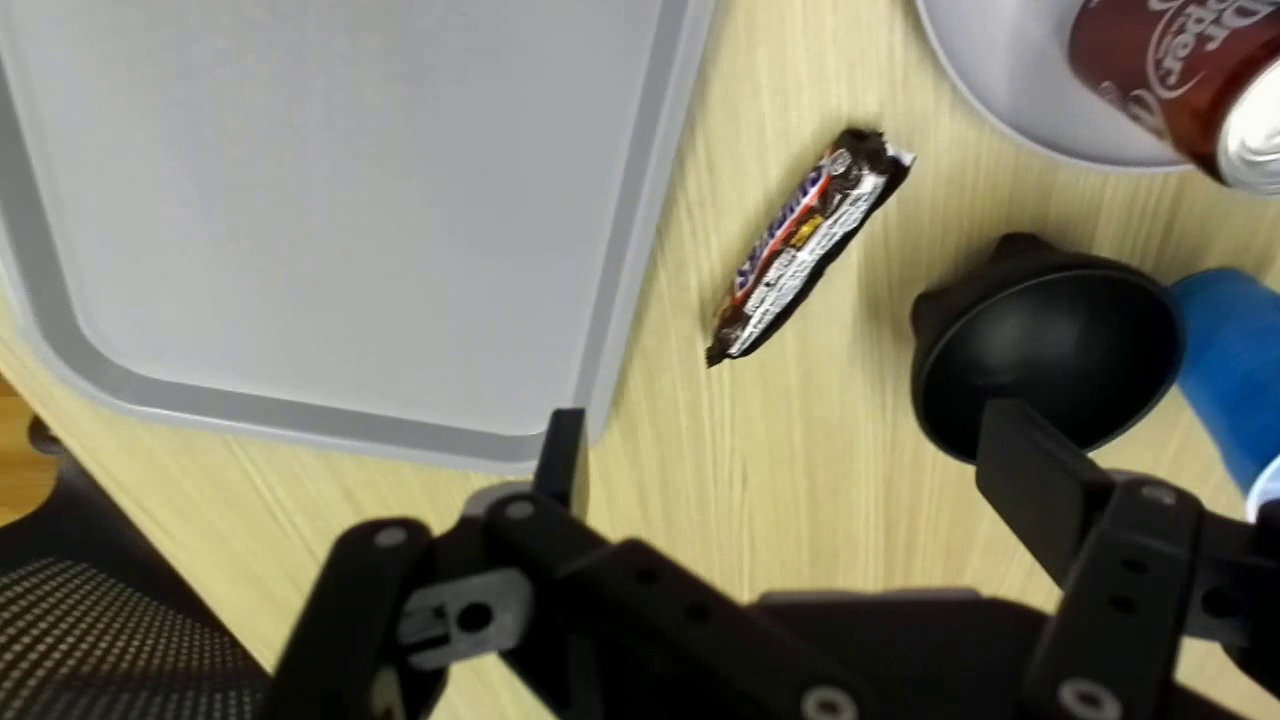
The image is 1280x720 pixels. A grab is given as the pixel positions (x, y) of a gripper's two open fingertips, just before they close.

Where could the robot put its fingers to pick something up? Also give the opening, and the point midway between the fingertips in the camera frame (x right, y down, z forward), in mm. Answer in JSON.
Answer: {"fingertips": [[735, 208], [853, 262]], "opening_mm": 68, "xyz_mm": [73, -56, 357]}

